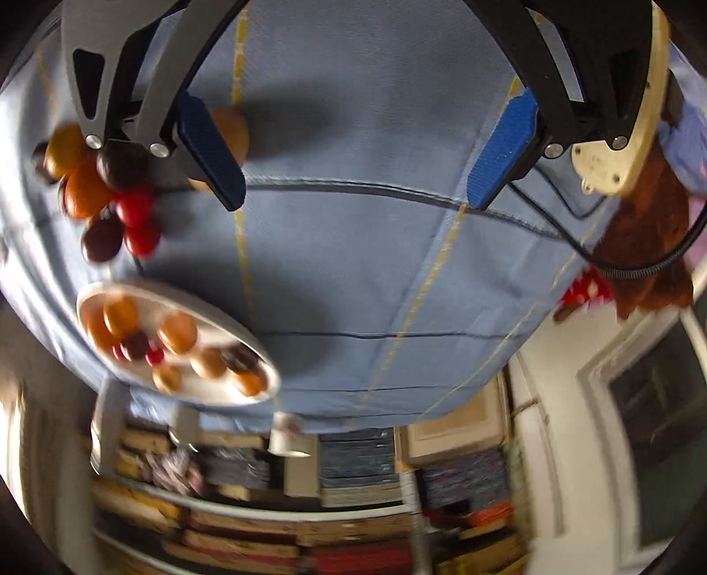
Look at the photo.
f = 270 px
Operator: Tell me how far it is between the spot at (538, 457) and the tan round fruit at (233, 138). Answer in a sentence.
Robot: The spot at (538, 457) and the tan round fruit at (233, 138) sit about 163 centimetres from each other.
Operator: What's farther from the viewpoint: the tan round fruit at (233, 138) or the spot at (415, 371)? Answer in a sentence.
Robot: Seen from the camera, of the tan round fruit at (233, 138) and the spot at (415, 371) the further one is the spot at (415, 371).
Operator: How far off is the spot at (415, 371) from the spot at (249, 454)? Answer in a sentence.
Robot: The distance from the spot at (249, 454) to the spot at (415, 371) is 117 centimetres.
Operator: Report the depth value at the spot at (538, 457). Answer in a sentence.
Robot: The distance between the camera and the spot at (538, 457) comes out to 95 centimetres.
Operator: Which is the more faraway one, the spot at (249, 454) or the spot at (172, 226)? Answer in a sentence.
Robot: From the camera's viewpoint, the farther of the spot at (249, 454) and the spot at (172, 226) is the spot at (249, 454).
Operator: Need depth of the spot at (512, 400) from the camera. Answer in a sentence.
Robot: Along the camera's viewing axis, the spot at (512, 400) is 127 centimetres out.
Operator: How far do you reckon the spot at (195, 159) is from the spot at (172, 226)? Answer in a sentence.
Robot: As the crow flies, the spot at (195, 159) to the spot at (172, 226) is 13 centimetres.
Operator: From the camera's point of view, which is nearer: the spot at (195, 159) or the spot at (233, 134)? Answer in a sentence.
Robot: In the depth comparison of the spot at (195, 159) and the spot at (233, 134), the closer one is the spot at (195, 159).
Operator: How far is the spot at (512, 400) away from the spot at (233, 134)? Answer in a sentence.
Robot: Going straight from the spot at (512, 400) to the spot at (233, 134) covers 168 centimetres.
